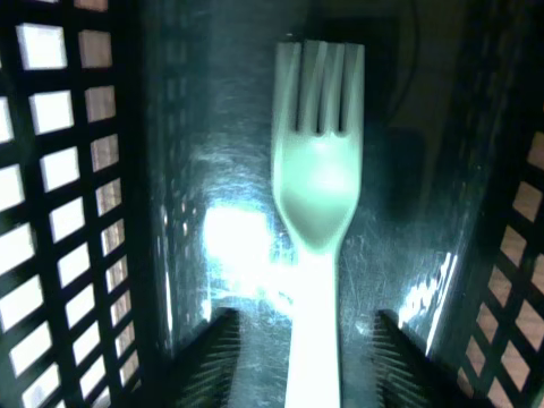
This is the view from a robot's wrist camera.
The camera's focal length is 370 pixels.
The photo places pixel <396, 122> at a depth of 101mm.
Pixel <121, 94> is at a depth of 101mm.
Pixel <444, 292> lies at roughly 118mm from the camera.
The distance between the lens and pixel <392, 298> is 123mm.
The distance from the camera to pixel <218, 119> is 109mm.
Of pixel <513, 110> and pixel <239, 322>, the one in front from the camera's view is pixel <513, 110>.
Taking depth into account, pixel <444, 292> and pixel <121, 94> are 115mm apart.
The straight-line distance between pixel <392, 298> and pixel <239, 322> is 56mm.
